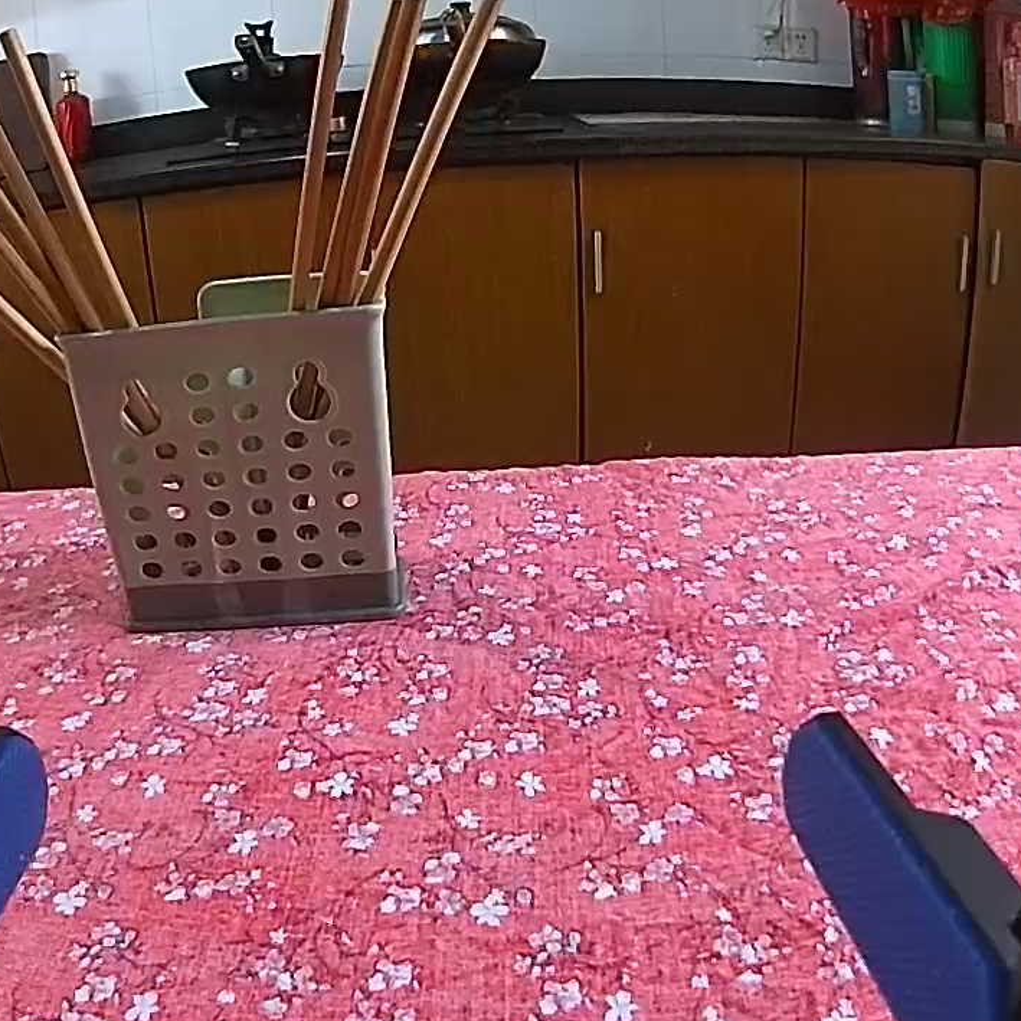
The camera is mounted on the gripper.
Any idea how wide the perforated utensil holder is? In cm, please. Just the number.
12.5
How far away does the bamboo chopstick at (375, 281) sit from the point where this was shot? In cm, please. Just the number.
32.8
